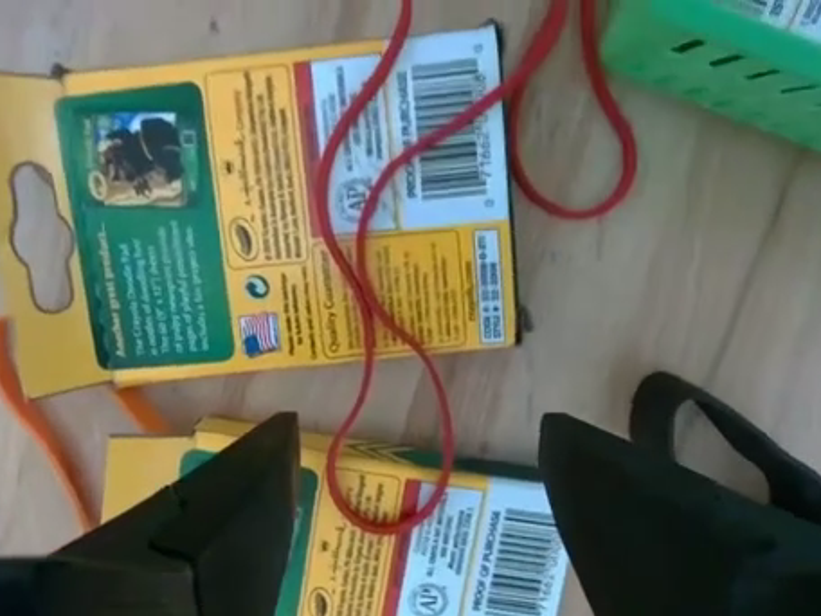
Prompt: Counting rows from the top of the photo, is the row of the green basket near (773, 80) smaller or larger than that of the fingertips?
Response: smaller

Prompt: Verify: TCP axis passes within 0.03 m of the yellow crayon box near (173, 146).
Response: no

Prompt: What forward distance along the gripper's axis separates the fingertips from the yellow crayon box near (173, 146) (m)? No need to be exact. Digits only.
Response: 0.04

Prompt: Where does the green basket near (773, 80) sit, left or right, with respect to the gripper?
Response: right

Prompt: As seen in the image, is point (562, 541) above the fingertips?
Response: no

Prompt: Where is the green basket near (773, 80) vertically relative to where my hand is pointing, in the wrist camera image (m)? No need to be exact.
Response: up 0.06

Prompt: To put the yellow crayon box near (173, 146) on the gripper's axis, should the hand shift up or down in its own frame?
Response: up

